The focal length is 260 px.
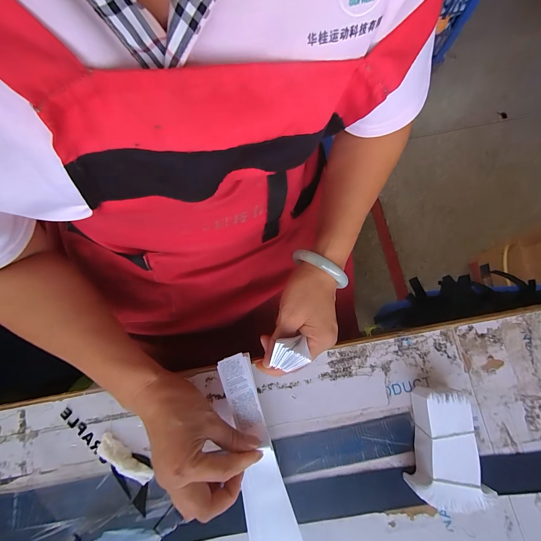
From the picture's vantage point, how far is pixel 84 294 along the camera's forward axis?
0.32 metres

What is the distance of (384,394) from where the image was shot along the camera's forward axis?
1.046ft

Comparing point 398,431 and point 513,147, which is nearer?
point 398,431

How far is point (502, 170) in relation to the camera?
48.81 inches

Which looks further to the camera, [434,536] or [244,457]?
[434,536]

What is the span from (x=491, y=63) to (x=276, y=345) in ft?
7.76

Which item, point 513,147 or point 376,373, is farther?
point 513,147

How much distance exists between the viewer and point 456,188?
48.51 inches

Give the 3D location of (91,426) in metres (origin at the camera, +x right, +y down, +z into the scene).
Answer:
(-0.214, 0.187, 0.313)

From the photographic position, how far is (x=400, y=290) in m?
1.09

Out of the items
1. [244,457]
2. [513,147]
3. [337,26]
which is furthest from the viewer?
[513,147]

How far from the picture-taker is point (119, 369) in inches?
10.49

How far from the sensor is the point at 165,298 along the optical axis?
380 mm

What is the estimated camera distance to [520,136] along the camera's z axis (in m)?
1.29

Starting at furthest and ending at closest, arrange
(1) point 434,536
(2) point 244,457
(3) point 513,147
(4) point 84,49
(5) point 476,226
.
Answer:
(3) point 513,147, (5) point 476,226, (1) point 434,536, (2) point 244,457, (4) point 84,49

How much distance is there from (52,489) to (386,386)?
407mm

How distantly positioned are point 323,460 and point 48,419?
33.3 centimetres

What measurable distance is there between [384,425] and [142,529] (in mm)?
289

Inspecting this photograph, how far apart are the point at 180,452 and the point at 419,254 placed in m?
1.17

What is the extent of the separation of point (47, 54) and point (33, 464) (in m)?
0.41

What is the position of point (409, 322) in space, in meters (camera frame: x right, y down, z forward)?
(0.389, 0.145, 0.732)

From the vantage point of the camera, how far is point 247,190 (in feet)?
0.91

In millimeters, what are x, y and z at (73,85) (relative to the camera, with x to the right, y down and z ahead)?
(-106, -100, 141)
